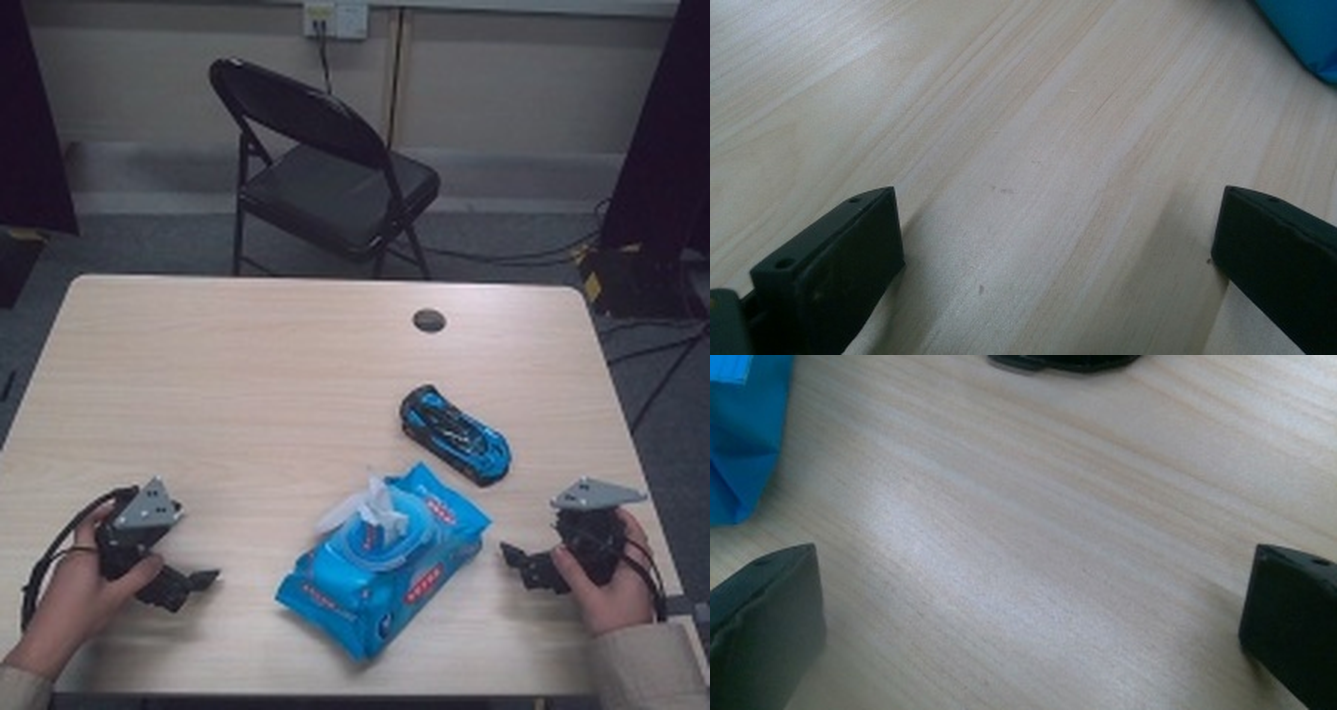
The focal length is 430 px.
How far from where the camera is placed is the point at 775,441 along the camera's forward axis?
99 mm

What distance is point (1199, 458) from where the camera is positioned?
12.0cm

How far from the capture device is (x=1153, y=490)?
0.114 m

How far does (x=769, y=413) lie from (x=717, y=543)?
3.6 cm

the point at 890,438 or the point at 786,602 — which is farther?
the point at 890,438

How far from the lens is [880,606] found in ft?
0.314

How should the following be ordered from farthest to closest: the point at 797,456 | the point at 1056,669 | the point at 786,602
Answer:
1. the point at 797,456
2. the point at 1056,669
3. the point at 786,602

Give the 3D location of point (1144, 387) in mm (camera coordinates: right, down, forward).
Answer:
(36, -43, 131)

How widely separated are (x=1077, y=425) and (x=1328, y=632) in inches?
3.06

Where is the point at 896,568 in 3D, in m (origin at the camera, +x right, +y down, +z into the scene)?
(-0.030, 0.009, 0.100)

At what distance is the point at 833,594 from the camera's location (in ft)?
0.317

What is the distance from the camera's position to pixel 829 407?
4.79 inches

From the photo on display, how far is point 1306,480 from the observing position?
118 mm

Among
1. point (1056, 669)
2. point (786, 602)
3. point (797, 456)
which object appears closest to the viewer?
point (786, 602)

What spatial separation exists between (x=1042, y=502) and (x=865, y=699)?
0.203 ft

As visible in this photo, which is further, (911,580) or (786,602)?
(911,580)

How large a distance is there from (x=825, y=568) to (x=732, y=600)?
3.9cm

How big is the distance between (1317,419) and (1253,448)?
0.079ft

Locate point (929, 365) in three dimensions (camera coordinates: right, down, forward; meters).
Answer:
(-0.029, -0.052, 0.131)

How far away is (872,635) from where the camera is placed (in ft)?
0.304

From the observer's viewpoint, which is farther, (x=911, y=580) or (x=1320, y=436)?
(x=1320, y=436)

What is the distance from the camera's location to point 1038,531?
0.107 meters

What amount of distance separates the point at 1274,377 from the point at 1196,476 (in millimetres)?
48
